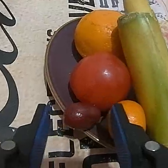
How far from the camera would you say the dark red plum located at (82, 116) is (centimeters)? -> 12.8
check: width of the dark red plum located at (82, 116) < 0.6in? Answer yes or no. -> No
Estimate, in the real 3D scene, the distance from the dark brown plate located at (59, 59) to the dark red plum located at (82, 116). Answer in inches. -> 2.7
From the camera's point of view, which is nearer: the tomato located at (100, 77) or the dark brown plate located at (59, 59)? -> tomato
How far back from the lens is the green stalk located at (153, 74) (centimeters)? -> 13.2
